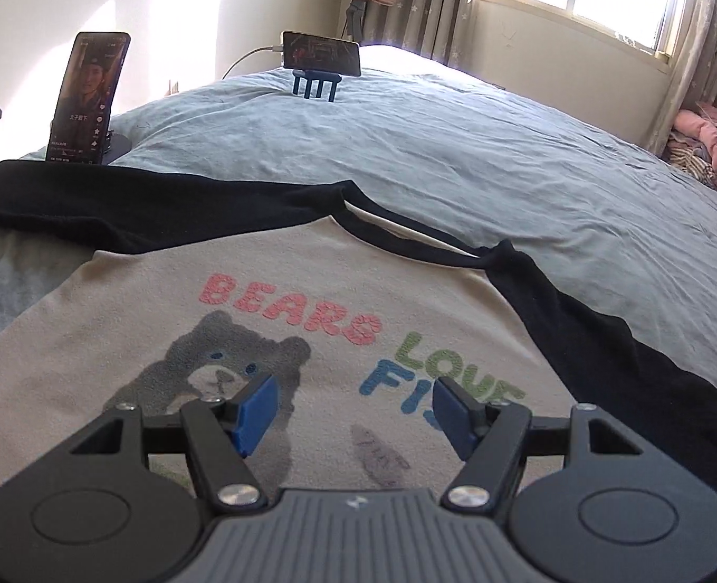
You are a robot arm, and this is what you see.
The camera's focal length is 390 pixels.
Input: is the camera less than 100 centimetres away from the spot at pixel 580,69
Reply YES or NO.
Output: NO
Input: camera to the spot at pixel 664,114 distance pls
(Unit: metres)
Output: Roughly 1.563 metres
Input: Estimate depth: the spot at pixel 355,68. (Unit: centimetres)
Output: Roughly 66.1 centimetres
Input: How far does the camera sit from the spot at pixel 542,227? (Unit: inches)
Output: Roughly 15.3 inches
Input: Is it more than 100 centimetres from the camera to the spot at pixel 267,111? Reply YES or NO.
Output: NO
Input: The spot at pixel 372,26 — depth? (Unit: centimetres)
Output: Roughly 196.6 centimetres
